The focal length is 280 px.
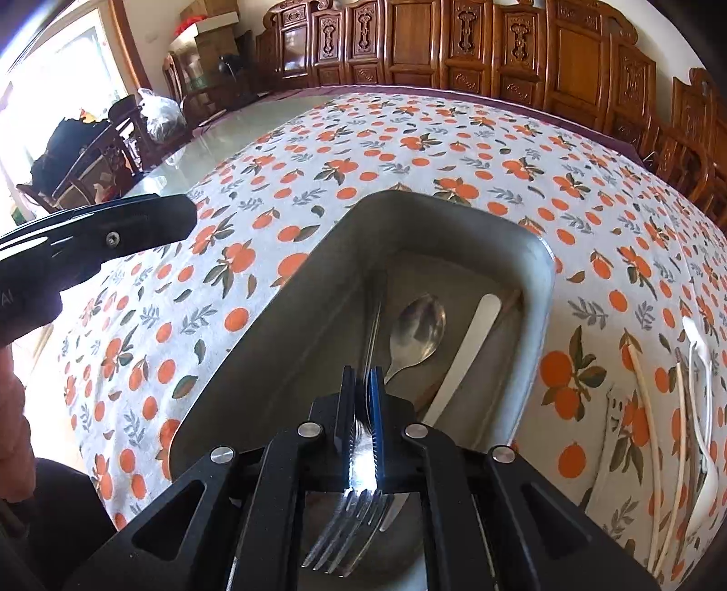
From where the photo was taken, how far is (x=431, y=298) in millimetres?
162

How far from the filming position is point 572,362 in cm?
14.2

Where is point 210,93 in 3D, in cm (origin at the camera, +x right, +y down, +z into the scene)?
(-88.4, -124.4, 109.7)

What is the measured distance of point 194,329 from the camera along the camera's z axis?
0.199 meters

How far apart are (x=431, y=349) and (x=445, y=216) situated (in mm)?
83

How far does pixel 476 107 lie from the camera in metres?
0.409

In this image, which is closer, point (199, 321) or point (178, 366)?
point (178, 366)

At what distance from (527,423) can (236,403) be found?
6.25 inches

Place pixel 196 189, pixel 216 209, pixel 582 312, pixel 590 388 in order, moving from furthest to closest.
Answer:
pixel 196 189, pixel 216 209, pixel 582 312, pixel 590 388

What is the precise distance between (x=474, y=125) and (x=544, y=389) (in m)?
0.408

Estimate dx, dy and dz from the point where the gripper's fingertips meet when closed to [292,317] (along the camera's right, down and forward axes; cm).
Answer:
(-3.8, -3.1, 1.9)

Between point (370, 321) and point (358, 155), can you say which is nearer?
point (370, 321)

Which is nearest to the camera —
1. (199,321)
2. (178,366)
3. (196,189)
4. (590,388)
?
(590,388)

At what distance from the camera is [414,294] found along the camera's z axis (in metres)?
0.186

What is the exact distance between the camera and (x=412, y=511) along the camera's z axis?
0.375ft

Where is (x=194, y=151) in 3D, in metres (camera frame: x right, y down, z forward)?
(-0.395, -0.366, 0.499)

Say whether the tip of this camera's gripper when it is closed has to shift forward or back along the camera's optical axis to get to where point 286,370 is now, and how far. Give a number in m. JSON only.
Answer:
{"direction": "forward", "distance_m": 0.031}

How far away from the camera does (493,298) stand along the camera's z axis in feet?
0.565

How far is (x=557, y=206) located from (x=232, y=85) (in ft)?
5.977

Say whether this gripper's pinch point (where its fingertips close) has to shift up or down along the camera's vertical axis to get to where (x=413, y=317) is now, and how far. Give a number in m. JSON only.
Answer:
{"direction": "up", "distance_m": 0.030}

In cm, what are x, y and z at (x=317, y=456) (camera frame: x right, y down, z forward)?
(-1.3, 4.3, 7.2)

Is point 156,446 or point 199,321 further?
point 199,321

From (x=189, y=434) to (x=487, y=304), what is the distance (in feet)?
0.612

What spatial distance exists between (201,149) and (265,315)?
1.991 ft

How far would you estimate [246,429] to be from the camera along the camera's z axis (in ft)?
0.454

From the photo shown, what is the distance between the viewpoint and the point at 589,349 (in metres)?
0.143

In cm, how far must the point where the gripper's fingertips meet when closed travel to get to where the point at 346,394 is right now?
3.0
